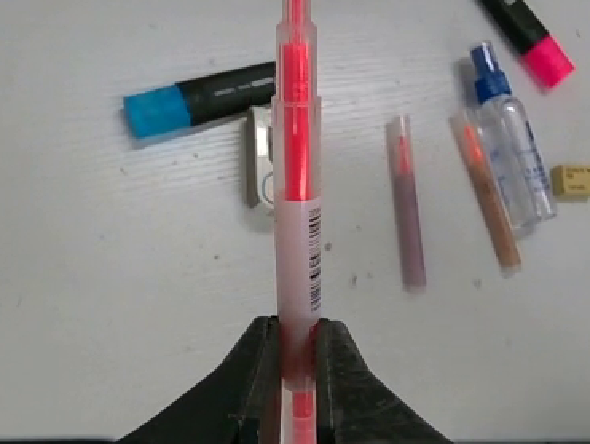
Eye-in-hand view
- What's the camera depth reading for the salmon-pink pen seen at 295,158? A rough figure will do. Use a full sentence.
- The depth of the salmon-pink pen seen at 295,158 is 5 in.
- what depth is the barcode seen at 316,256 at
A rough figure will do. Use a full sentence.
- The barcode seen at 316,256 has a depth from the camera of 5 in.
- please estimate depth for the spot at pixel 179,27
A rough figure will do. Use a full sentence.
- Relative to the camera, the spot at pixel 179,27 sits at a depth of 16 in.
- Distance of the spot at pixel 314,158 from the lens? A rough figure will do. Use a full sentence.
- Seen from the camera, the spot at pixel 314,158 lies at a depth of 5 in.
